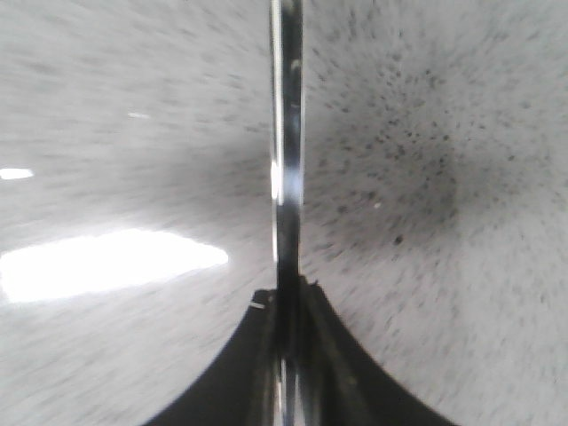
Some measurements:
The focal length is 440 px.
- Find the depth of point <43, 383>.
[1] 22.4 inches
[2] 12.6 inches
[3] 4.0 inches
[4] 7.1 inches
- 4
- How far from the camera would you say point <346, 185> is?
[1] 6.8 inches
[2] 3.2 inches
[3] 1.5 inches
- 1
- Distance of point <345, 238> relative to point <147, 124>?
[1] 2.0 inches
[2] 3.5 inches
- 2
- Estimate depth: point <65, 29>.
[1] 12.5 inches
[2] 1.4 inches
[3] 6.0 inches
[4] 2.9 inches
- 3
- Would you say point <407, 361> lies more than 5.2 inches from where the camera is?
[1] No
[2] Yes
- 2
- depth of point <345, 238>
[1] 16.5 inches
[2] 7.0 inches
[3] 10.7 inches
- 2
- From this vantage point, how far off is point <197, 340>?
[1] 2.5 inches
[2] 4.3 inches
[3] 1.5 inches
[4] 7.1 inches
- 4
